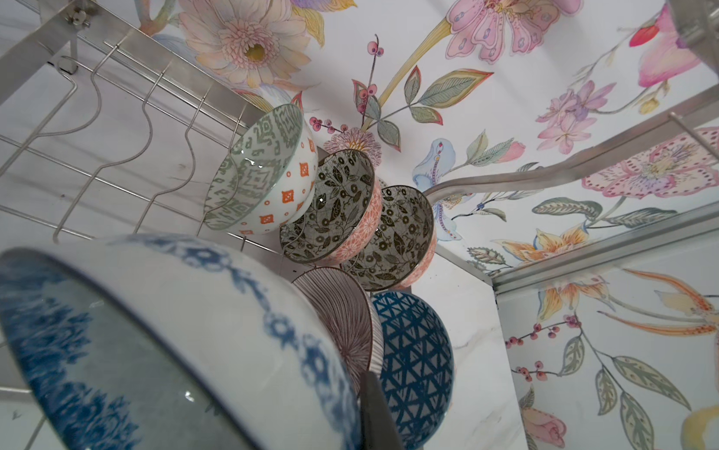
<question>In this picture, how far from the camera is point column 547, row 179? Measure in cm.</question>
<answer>approx. 26.2 cm</answer>
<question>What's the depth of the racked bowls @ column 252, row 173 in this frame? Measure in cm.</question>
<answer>approx. 28.9 cm</answer>
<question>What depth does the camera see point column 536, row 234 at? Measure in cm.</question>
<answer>approx. 57.4 cm</answer>
